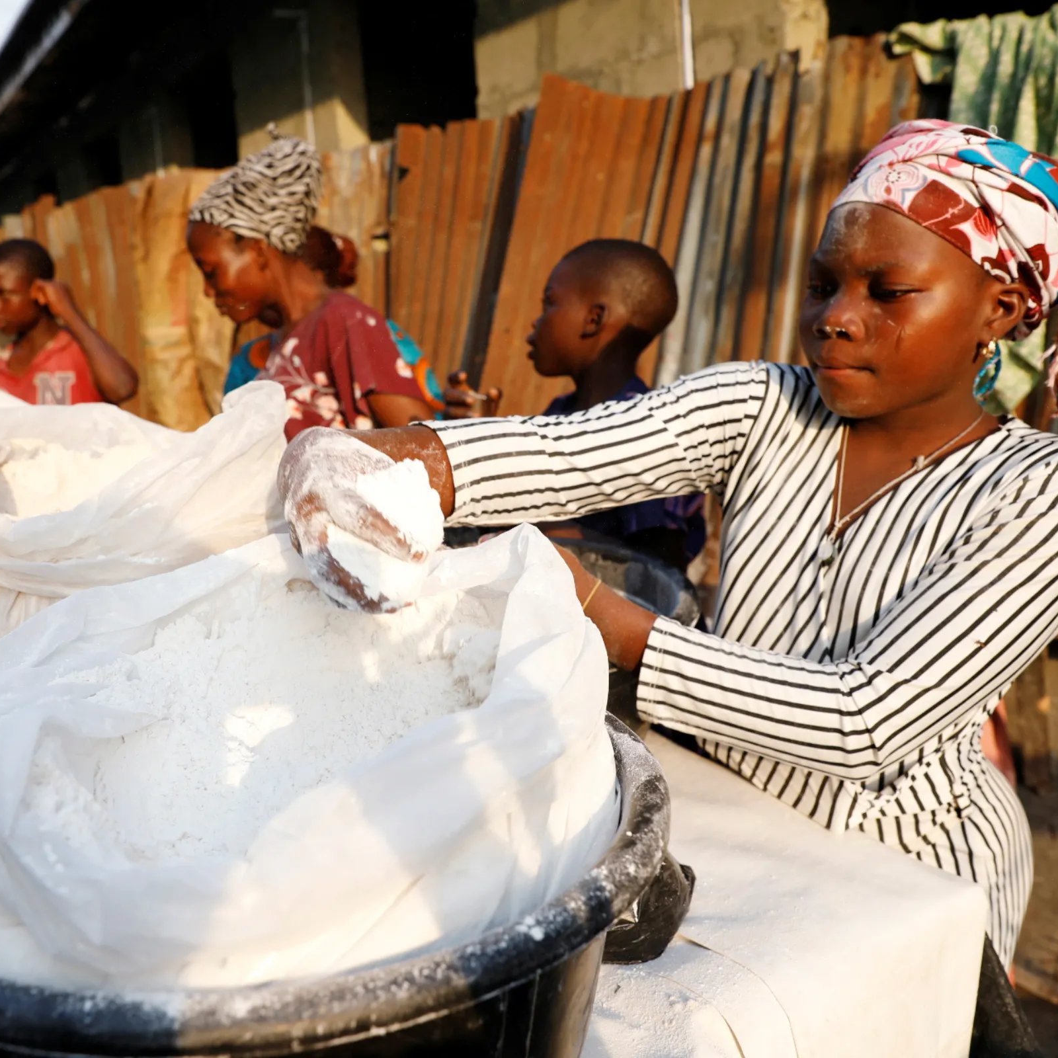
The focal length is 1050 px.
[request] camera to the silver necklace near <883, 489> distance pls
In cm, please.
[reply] ~99.6 cm.
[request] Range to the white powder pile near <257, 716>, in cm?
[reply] ~67.6 cm.
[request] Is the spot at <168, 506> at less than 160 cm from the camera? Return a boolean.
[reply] True
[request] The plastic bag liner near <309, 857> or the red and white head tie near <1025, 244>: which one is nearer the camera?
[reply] The plastic bag liner.
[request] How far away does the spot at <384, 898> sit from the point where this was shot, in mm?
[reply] ~537 mm.
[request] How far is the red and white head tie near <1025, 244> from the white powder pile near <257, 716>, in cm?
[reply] ~76.2 cm.
